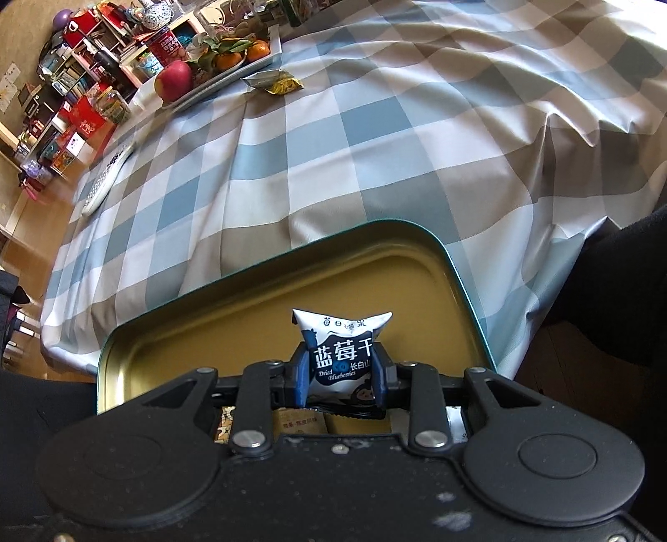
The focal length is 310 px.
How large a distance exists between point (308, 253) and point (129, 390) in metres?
0.221

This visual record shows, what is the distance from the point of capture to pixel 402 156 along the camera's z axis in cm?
25.0

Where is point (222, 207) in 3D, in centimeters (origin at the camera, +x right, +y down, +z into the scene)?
(-11.3, -6.3, 27.2)

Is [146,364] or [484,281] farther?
[146,364]

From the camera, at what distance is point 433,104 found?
0.268 metres

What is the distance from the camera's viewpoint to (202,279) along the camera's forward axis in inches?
9.65

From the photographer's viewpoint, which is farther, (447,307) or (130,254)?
(130,254)

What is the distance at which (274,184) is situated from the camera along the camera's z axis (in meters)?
0.284

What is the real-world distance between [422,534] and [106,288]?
42.6 centimetres

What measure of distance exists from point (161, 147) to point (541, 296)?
55.4cm

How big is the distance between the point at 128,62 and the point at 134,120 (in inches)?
82.66

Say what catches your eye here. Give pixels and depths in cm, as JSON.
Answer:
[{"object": "dried blueberry packet", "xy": [341, 355], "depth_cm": 12.3}, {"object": "yellow snack packet", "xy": [277, 84], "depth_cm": 35.0}, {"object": "apple", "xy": [173, 79], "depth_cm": 39.4}, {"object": "blue-grey checked cloth", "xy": [374, 137], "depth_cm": 27.0}, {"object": "remote", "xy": [107, 175], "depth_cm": 43.0}, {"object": "tray", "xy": [250, 316], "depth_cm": 21.8}]

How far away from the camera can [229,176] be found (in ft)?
0.954

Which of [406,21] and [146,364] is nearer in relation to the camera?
[146,364]

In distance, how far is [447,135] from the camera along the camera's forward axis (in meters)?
0.246

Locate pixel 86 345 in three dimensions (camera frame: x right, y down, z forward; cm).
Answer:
(-34.4, 9.7, 30.2)

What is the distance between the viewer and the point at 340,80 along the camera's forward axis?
337 mm

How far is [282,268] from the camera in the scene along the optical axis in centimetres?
20.1
